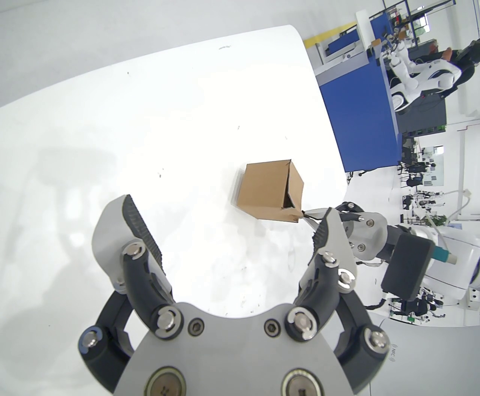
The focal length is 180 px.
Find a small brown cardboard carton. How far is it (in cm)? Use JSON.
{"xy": [270, 191], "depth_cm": 28.1}
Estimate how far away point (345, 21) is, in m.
3.023
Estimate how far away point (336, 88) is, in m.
0.941
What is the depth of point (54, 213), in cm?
16.7
